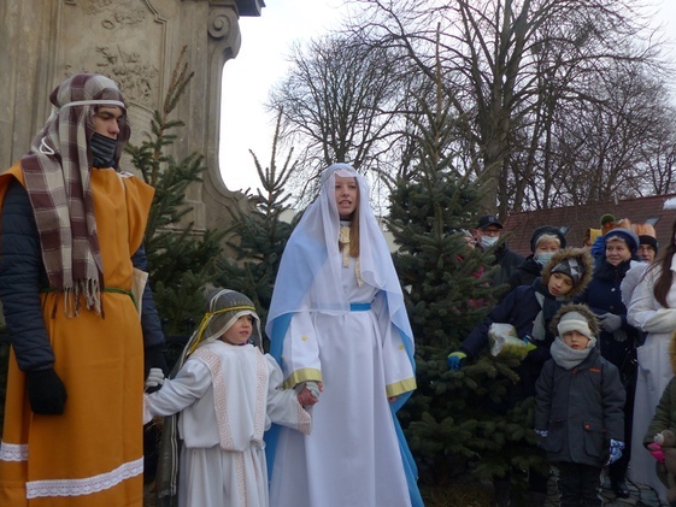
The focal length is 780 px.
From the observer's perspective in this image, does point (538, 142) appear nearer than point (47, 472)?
No

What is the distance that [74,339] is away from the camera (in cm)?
290

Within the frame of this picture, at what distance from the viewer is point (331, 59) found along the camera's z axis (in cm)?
2587

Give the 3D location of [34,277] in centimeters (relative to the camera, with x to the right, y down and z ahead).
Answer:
(-113, 9, 286)

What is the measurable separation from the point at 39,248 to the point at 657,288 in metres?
4.11

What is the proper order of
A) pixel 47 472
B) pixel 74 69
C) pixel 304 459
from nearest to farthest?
pixel 47 472
pixel 304 459
pixel 74 69

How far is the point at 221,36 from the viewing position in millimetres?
7662

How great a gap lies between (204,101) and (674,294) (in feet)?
14.9

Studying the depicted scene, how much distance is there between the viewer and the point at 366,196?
181 inches

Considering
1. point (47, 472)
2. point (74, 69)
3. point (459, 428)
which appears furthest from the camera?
point (74, 69)

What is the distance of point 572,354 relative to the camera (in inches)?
193

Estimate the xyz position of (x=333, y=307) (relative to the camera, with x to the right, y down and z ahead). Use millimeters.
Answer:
(-28, 301, 4357)

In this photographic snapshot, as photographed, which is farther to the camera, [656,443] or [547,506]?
[547,506]

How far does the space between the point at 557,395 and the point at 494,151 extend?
54.8 feet

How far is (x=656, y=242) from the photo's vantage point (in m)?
7.11

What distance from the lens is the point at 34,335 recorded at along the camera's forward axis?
2.77 meters

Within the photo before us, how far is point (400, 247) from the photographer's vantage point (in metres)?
5.78

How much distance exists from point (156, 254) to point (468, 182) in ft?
7.65

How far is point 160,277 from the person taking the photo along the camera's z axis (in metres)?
5.75

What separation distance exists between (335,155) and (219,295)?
2081cm

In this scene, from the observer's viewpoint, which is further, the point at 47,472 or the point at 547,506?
the point at 547,506

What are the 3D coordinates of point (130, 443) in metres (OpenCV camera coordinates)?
(-0.83, 0.77, 3.11)

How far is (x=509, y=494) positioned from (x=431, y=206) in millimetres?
2039
